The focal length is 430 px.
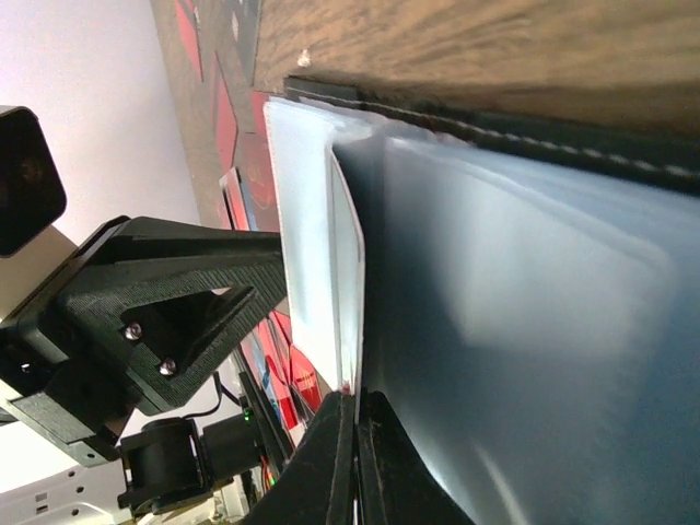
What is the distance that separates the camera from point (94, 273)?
15.8 cm

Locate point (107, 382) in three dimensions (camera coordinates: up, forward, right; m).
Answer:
(-0.047, 0.167, -0.095)

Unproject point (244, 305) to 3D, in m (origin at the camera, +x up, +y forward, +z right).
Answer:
(-0.017, 0.169, -0.041)

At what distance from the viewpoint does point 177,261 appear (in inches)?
6.31

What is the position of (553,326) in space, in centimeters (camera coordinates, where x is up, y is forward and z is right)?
(-0.9, 6.2, 3.0)

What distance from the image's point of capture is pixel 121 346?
0.534 ft

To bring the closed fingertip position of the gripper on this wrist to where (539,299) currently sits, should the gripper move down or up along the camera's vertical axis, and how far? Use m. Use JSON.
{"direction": "up", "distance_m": 0.029}

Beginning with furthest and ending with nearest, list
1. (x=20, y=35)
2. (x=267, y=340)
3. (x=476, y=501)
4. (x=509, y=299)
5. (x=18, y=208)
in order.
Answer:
(x=20, y=35) → (x=267, y=340) → (x=18, y=208) → (x=476, y=501) → (x=509, y=299)

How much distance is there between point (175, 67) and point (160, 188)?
253mm

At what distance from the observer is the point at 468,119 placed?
7.3cm

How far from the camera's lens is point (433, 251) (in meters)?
0.08

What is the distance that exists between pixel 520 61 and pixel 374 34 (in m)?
0.04

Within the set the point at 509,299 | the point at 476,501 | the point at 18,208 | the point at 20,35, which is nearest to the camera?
the point at 509,299

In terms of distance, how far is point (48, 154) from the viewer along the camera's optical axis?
0.16 metres

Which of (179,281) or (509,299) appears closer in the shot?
(509,299)

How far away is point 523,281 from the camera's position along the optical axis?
0.07m

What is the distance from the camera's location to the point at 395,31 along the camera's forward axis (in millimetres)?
86

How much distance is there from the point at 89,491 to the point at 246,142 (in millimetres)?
375

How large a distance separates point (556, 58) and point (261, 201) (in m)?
0.19

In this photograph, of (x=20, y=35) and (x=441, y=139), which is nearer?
(x=441, y=139)

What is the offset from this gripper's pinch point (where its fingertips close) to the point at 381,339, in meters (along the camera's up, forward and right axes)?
(0.013, 0.023, 0.008)

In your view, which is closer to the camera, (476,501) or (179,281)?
(476,501)

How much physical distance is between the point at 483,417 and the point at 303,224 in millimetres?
80

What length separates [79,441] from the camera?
0.16 meters

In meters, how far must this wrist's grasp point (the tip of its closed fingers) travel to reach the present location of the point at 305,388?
0.16

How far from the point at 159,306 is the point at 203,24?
18.9 centimetres

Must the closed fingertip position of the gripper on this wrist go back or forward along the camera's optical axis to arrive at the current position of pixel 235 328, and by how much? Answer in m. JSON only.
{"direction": "forward", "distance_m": 0.078}
